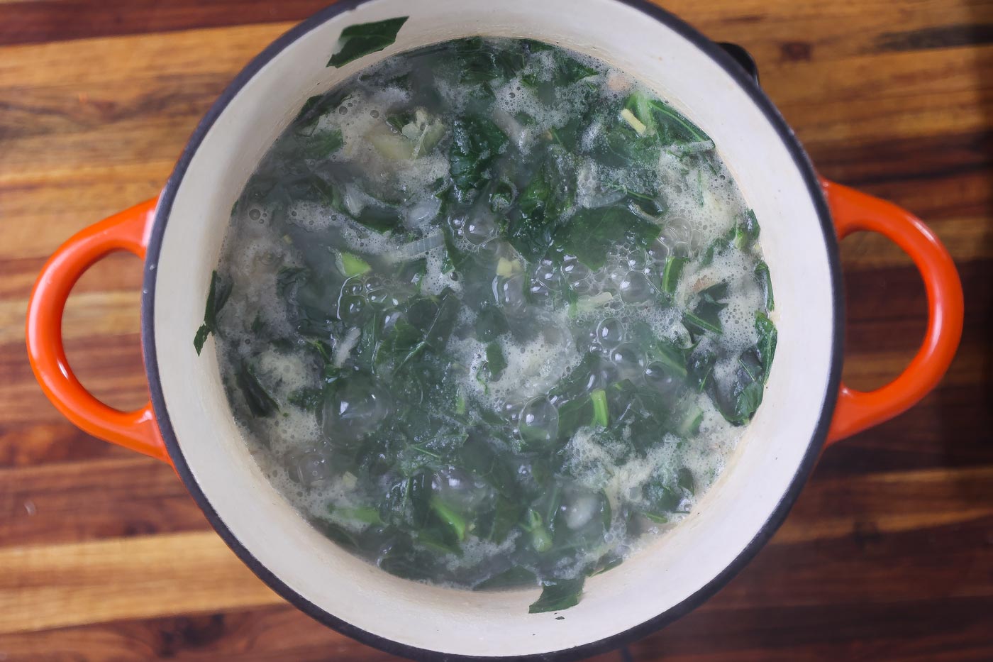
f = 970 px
Q: Determine whether the green leafy vegetable at (x=603, y=233) is narrower than 4.1 cm. Reply YES or NO.
A: YES
Q: how far apart the green leafy vegetable at (x=603, y=233) and the pot handle at (x=938, y=308)
I need it in centimeters. Tell me briefly.
A: Best guess: 13.3 cm.
Q: whats closer to the camera the pot handle at (x=938, y=308) or the green leafy vegetable at (x=603, y=233)
Tell me briefly.
A: The pot handle is closer.
Q: I'm curious how long the green leafy vegetable at (x=603, y=233) is. I need it in centimeters. Tell me briefly.
A: Looks like 4.4 cm.
